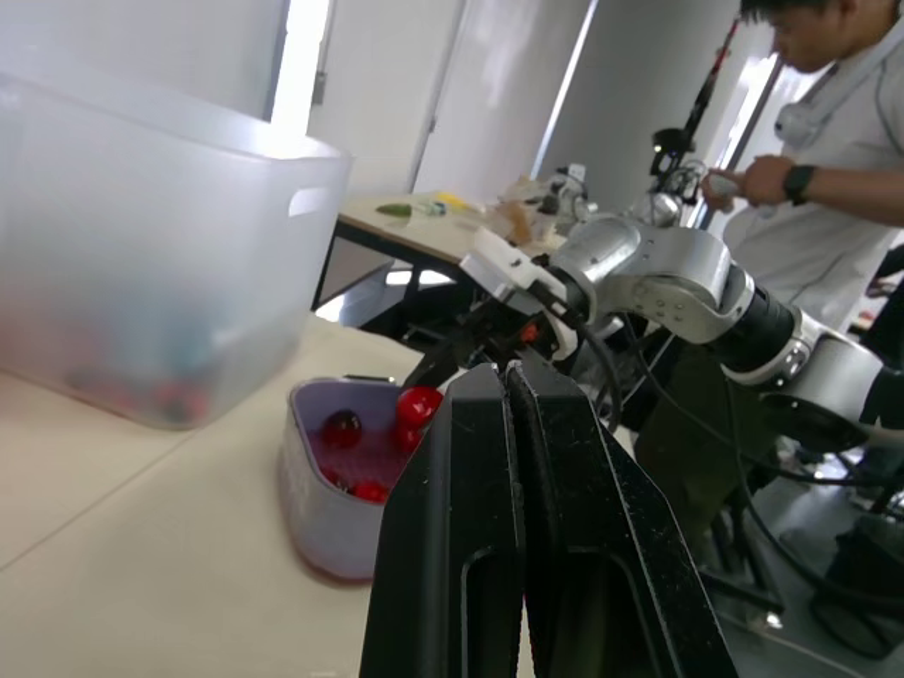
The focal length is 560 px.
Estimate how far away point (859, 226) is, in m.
0.932
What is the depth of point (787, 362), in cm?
37.2
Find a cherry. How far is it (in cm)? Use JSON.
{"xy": [341, 434], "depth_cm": 42.3}
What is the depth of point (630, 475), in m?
0.065
